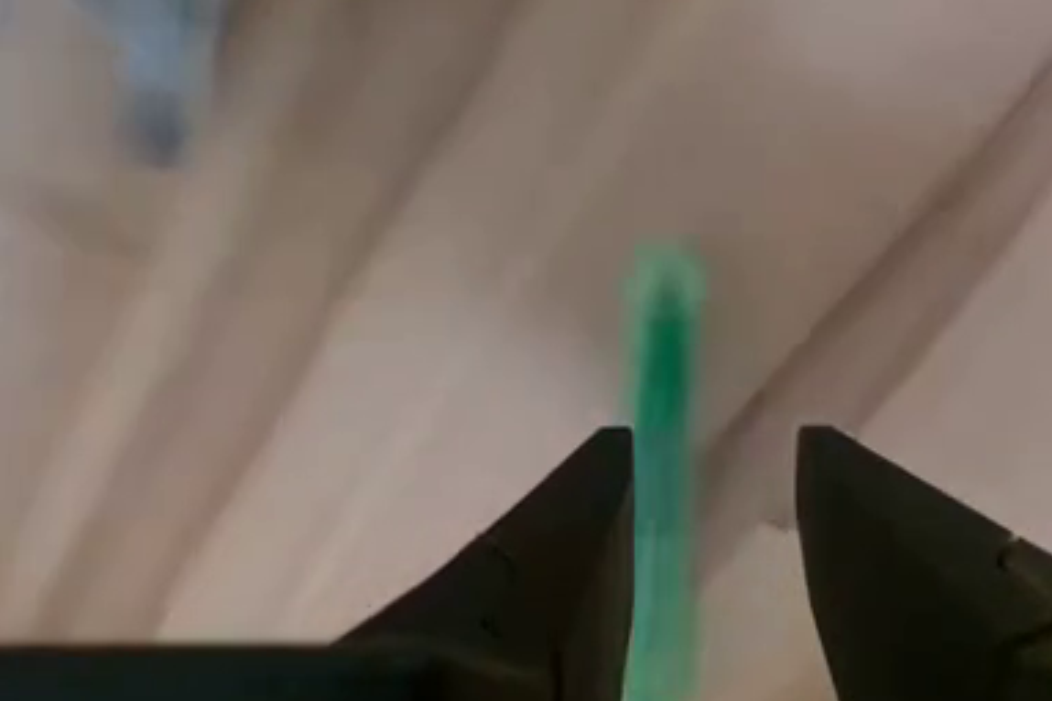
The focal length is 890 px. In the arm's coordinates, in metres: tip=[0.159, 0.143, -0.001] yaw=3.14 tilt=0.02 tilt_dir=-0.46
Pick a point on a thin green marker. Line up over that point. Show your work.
Thin green marker: pixel (657, 410)
Spot straight below the gripper: (715, 405)
Gap right in the image ≈ -0.008 m
Gap up in the image ≈ -0.001 m
Image right, in the arm's axes = (cos(yaw), sin(yaw)) = (cos(3.14), sin(3.14)) = (-1.000, 0.002)
Image up, in the arm's axes = (-sin(yaw), cos(yaw)) = (-0.002, -1.000)
Move = gap right × image right + gap up × image up = -0.008 × (-1.000, 0.002) + (-0.001) × (-0.002, -1.000) = (0.008, 0.001) m
Goal = tip + move = (0.159, 0.143) + (0.008, 0.001) = (0.167, 0.144) m
Distance to move = √(0.008² + 0.001²) = 0.008 m
Already lined up (within 0.02 m)? 0.008 < 0.02, so yes
